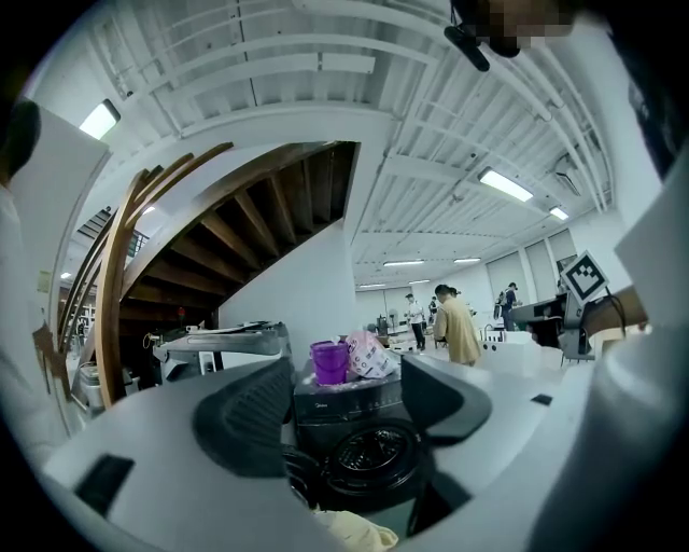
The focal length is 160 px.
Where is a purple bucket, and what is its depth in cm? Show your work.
Position in the image: (331, 357)
Edges: (313, 362), (348, 362)
Apparent size = 348 - 313 = 35 px
True size ≈ 14.8 cm
Depth = focal length * true size / apparent size = 160 * 14.8 / 35 = 67.7 cm
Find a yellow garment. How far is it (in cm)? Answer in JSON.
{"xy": [453, 325], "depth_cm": 152.5}
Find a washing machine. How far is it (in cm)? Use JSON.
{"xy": [360, 426], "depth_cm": 51.0}
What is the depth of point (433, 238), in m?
3.491
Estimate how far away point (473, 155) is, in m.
1.313
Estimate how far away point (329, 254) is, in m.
2.210
